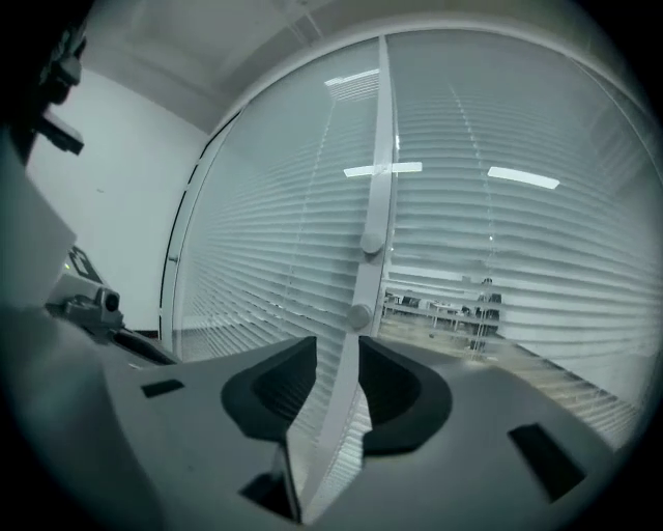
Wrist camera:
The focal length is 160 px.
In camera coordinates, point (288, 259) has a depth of 32 cm.
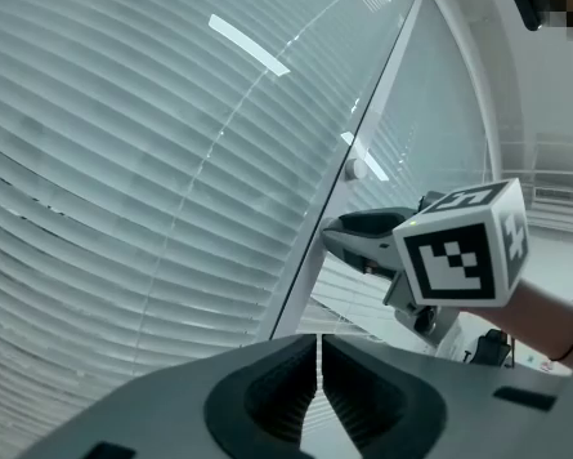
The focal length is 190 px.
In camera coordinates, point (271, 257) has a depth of 26 cm.
